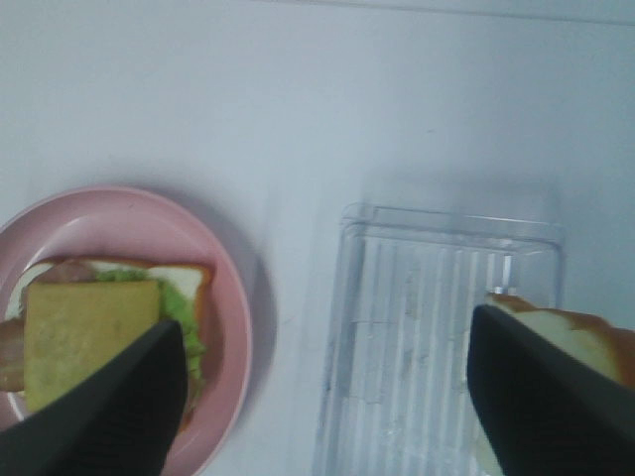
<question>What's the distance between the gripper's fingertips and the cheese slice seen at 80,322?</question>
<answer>9.9 inches</answer>
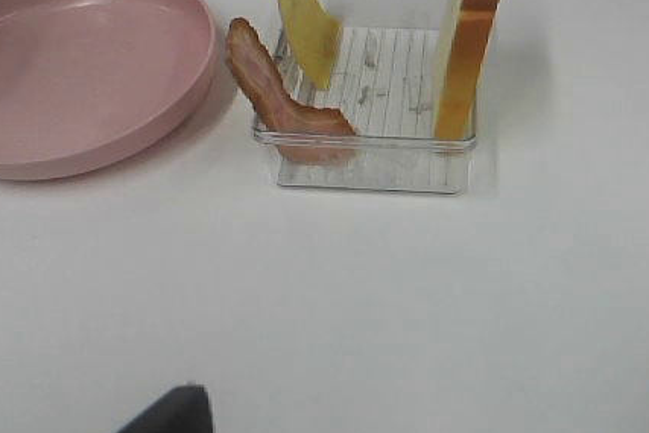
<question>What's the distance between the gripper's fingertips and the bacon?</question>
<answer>13.9 inches</answer>
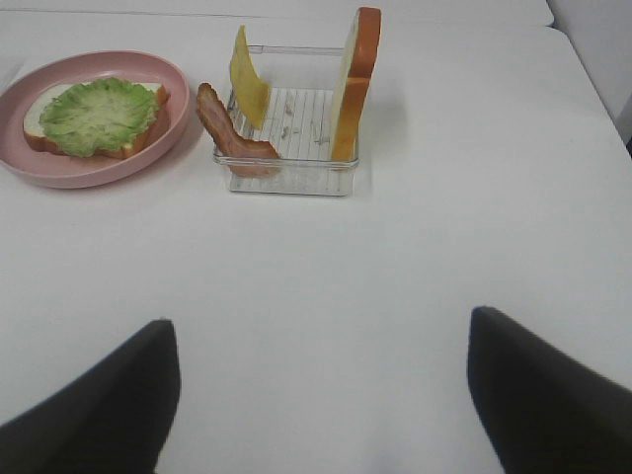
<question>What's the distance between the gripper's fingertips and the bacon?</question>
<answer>13.9 inches</answer>
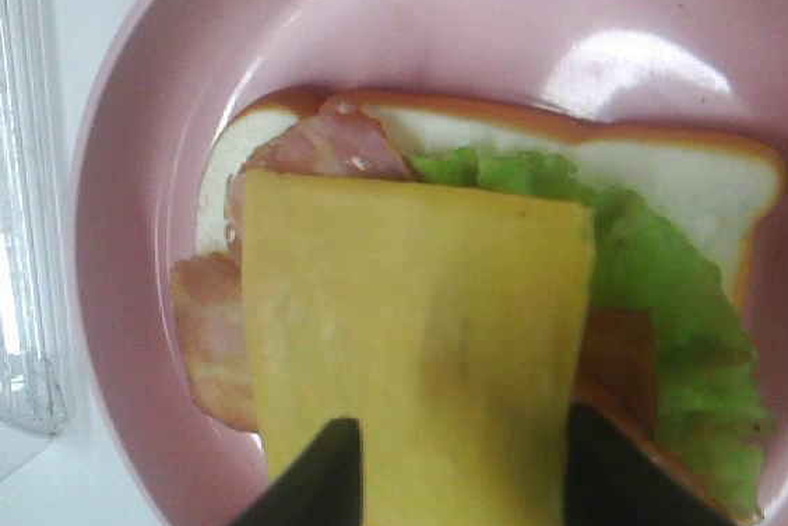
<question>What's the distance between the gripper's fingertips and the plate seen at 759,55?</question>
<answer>3.8 inches</answer>
